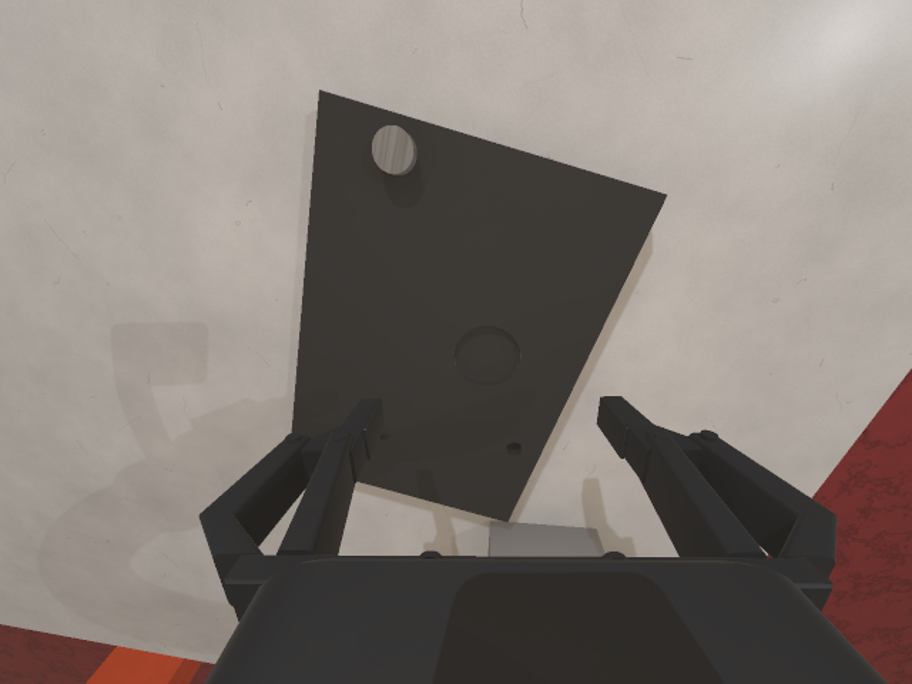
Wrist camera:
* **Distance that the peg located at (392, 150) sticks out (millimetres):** 7
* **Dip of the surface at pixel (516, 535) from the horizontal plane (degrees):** 90
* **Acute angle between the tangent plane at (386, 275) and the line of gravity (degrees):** 90
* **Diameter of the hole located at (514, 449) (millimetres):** 9
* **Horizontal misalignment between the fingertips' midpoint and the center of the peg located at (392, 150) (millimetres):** 109
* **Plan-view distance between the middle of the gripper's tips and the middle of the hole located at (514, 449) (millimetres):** 53
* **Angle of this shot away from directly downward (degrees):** 23
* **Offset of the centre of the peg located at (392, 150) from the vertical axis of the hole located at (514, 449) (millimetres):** 161
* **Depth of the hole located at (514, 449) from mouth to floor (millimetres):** 6
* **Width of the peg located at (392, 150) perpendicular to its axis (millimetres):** 17
